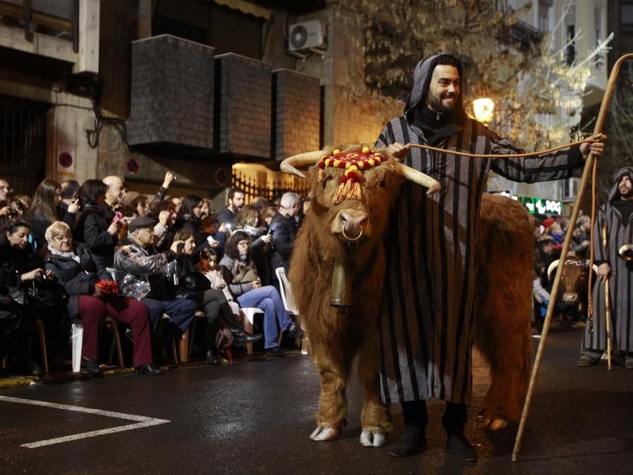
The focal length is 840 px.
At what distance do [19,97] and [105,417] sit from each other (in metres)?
11.8

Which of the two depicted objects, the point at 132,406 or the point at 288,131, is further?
the point at 288,131

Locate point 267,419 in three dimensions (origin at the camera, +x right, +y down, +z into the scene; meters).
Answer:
(-0.36, 1.32, 6.08)

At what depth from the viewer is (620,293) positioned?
992cm

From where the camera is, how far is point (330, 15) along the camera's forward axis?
22.5 m

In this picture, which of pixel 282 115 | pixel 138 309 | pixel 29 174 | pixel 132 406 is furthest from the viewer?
pixel 282 115

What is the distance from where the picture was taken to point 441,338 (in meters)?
5.03

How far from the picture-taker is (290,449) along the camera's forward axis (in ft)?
16.6

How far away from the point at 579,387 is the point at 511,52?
75.8 ft

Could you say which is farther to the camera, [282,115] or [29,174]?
[282,115]

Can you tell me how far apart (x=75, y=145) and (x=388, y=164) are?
1388cm

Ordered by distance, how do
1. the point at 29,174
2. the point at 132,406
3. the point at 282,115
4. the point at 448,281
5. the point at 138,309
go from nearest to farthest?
the point at 448,281
the point at 132,406
the point at 138,309
the point at 29,174
the point at 282,115

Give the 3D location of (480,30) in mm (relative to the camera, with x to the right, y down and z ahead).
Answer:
(4604, -5800, 23511)

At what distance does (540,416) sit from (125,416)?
3093 millimetres

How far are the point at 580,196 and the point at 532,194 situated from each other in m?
28.8

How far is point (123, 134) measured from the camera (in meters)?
18.6

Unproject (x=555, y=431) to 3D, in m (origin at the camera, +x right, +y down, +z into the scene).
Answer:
(1.60, 1.30, 5.66)

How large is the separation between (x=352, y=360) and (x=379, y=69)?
755 inches

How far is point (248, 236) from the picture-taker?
11125 millimetres

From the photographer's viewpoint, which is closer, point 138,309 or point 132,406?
point 132,406

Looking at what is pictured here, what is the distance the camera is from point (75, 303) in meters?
8.74

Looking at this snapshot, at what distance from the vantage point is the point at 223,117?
19887mm

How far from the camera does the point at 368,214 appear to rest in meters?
4.68
